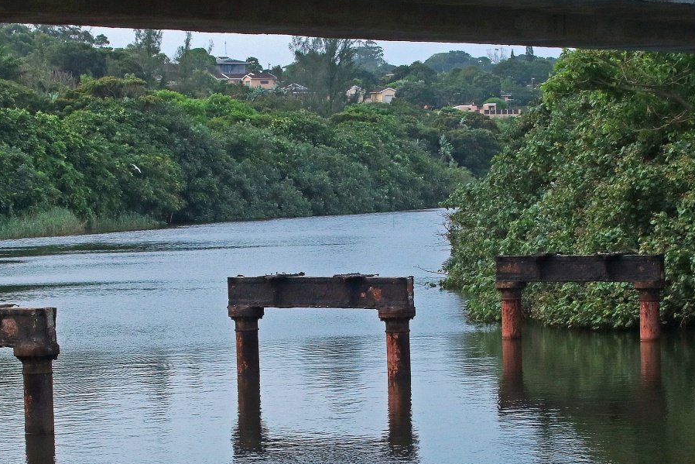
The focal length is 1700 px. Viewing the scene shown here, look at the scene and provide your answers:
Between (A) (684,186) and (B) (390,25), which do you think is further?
(A) (684,186)

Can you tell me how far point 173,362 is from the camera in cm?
2417

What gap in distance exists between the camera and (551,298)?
28.6 m

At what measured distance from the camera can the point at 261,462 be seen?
15.6 meters

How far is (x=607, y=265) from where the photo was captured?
22376 millimetres

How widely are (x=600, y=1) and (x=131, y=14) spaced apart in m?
2.23

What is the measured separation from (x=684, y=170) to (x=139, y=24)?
703 inches

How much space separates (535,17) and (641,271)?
13.7m

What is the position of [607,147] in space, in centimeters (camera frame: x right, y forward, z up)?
(439, 2899, 141)

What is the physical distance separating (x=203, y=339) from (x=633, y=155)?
7.52 m

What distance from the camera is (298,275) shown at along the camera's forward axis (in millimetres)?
18651

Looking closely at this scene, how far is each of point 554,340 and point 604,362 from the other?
3236 millimetres

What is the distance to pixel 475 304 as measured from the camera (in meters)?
30.3

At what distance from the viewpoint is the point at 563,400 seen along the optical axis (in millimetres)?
19404

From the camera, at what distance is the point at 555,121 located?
108ft

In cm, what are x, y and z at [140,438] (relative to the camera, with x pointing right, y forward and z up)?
(-209, 1710, -208)

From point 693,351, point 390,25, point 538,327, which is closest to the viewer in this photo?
point 390,25

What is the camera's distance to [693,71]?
936 inches

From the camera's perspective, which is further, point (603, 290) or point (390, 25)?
point (603, 290)

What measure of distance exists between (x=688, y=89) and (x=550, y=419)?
7.85 metres

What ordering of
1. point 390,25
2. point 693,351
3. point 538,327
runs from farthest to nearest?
point 538,327 > point 693,351 > point 390,25

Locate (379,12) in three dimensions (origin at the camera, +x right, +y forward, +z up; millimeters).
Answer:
(161, 8699, 1109)
